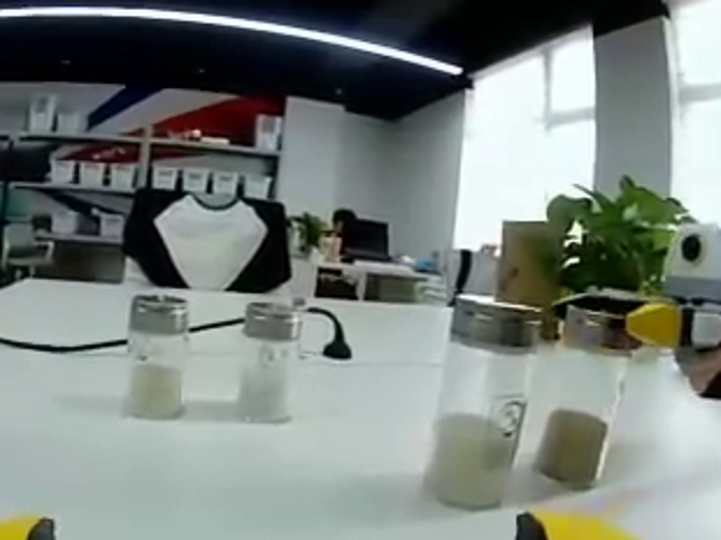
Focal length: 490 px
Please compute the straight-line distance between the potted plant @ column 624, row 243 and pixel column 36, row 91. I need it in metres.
5.37m
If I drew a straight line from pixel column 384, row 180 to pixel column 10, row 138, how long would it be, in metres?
4.10m
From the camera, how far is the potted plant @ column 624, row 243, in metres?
0.86m
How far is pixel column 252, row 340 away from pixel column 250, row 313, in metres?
0.02m
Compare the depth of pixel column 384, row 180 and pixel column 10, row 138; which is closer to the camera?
pixel column 10, row 138
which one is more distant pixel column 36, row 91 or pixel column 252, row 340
pixel column 36, row 91
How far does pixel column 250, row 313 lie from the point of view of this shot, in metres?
0.37m
